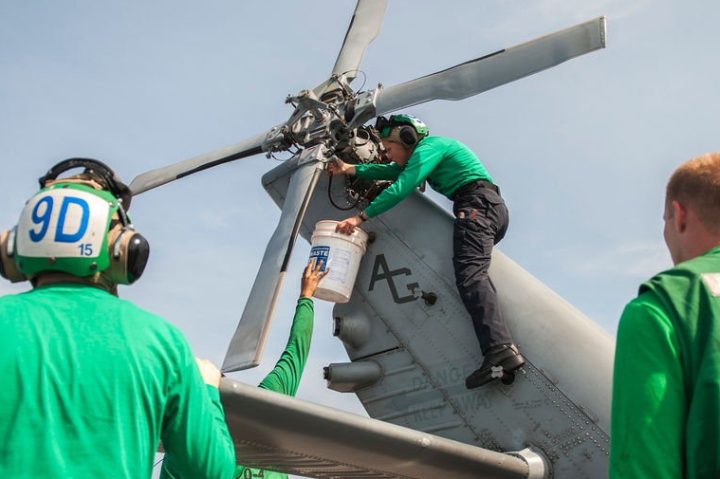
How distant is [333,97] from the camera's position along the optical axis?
7.29 metres

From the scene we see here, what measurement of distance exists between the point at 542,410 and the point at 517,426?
0.20 metres

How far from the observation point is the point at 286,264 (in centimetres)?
610

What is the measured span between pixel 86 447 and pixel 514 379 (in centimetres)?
385

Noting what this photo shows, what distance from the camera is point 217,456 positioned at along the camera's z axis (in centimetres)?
246

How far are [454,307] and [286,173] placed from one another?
226 centimetres

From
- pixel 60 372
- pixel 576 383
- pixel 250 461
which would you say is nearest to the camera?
pixel 60 372

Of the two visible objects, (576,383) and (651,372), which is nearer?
(651,372)

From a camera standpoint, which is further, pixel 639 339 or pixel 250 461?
pixel 250 461

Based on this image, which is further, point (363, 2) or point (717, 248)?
point (363, 2)

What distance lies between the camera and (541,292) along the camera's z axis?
5.84 metres

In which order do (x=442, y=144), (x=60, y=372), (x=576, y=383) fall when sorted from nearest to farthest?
(x=60, y=372) → (x=576, y=383) → (x=442, y=144)

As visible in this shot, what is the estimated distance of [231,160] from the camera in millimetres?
7783

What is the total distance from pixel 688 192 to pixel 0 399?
2123mm

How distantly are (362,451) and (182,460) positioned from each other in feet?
6.24

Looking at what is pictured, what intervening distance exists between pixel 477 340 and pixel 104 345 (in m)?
3.97

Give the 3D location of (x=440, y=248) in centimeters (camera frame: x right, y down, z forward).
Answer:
(61, 7, 629)

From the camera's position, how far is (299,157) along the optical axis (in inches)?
284

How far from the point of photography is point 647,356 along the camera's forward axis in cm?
233

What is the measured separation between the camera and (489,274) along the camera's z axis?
236 inches

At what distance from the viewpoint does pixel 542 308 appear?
225 inches

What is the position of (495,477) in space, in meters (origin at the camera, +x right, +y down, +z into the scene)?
(0.82, 1.43, 4.99)

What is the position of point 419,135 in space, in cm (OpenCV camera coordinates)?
(47, -83, 656)
